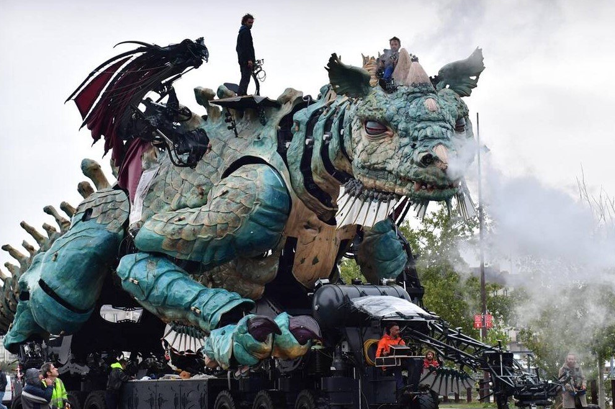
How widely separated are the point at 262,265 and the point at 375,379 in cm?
253

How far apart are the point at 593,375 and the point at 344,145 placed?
15.2 m

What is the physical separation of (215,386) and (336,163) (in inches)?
153

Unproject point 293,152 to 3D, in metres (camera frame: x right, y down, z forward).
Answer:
(-0.20, -0.73, 13.87)

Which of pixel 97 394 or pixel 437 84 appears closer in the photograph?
pixel 437 84

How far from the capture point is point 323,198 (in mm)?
14016

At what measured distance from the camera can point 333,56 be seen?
12.7 m

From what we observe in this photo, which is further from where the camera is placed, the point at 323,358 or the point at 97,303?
the point at 97,303

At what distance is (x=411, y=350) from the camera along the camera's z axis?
12870 millimetres

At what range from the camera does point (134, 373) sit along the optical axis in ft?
59.5

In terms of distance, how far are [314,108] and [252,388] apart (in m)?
4.07

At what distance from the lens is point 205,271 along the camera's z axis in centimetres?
1452

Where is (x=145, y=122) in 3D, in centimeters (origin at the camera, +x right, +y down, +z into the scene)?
(-236, -119, 1456)

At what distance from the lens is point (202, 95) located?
1500 centimetres

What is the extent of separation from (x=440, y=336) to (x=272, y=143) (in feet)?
11.8

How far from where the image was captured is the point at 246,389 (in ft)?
45.9

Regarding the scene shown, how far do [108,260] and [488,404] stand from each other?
1467 centimetres

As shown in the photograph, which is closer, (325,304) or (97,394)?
(325,304)

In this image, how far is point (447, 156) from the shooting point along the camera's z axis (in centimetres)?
1203

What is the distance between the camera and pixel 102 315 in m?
17.8

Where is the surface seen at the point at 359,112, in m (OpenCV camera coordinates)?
(0.66, -1.18, 12.75)
